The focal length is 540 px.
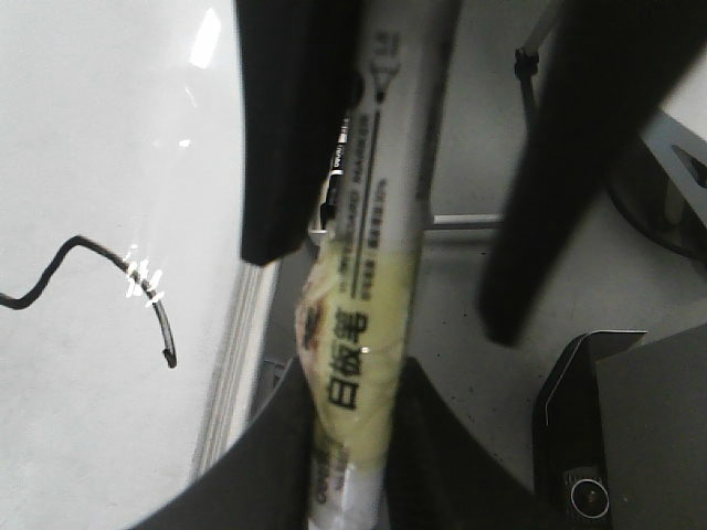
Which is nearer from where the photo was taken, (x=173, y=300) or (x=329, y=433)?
(x=329, y=433)

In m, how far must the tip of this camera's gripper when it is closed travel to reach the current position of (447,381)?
1.011

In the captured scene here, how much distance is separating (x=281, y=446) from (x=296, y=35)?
5.6 centimetres

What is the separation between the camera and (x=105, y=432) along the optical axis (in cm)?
20.1

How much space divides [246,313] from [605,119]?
20.0 centimetres

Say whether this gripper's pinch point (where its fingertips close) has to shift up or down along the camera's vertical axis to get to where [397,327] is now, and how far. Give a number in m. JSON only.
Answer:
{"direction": "up", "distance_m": 0.020}

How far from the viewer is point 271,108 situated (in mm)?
73

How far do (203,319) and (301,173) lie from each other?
17.0 centimetres

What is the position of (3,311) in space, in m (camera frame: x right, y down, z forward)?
(-0.125, 0.024, 0.196)

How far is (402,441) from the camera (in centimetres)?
8.4

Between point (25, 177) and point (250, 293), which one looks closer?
point (25, 177)

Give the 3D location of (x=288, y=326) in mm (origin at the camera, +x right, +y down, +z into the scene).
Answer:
(-29, 37, 243)

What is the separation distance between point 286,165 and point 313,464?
4.9 centimetres

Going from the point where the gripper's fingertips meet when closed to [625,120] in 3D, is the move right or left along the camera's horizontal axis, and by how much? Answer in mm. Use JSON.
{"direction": "right", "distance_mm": 34}

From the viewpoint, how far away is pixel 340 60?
0.074 meters

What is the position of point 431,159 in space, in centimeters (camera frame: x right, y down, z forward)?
(1.1, -1.2, 8.1)

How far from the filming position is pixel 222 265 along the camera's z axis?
248 millimetres

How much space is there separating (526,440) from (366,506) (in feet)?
3.312

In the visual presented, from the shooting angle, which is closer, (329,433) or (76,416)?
(329,433)

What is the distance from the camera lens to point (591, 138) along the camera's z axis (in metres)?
0.070

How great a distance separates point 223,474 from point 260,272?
0.188 meters

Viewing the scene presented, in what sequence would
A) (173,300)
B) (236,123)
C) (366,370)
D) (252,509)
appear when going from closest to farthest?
(252,509) → (366,370) → (173,300) → (236,123)

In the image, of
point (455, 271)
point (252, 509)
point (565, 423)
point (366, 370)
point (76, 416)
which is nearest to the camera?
point (252, 509)

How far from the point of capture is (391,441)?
90 millimetres

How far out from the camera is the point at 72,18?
0.243 metres

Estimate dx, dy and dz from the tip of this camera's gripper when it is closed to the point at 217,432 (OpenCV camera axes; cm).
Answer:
(-5.5, 4.4, 10.6)

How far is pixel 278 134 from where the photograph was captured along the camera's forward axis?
2.90 inches
